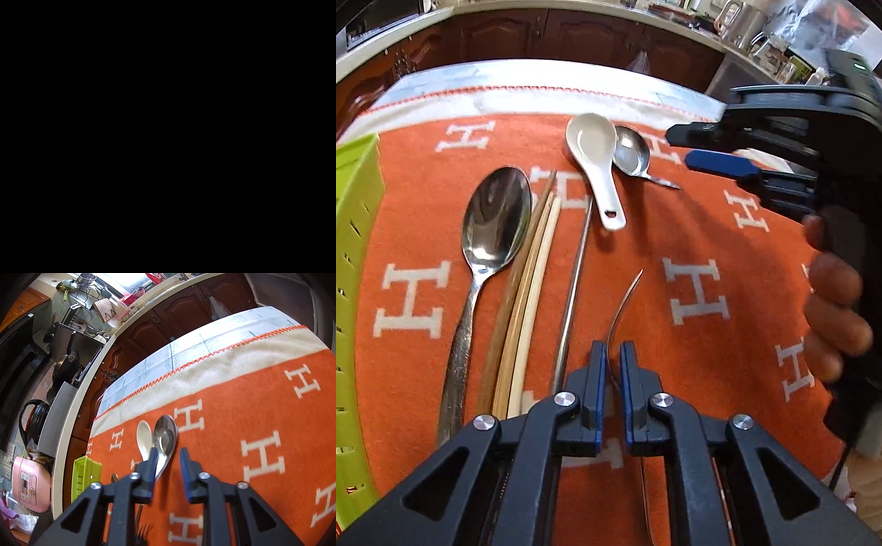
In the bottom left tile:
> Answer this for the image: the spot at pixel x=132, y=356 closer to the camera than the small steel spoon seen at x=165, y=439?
No.
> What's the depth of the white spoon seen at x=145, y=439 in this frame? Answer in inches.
7.7
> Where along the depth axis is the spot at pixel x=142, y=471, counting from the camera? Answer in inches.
3.3
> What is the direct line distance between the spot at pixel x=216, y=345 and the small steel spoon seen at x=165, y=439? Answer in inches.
7.7
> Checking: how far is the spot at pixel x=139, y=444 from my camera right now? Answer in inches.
7.8
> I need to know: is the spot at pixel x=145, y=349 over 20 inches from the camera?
Yes.
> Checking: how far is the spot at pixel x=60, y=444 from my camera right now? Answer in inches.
13.2
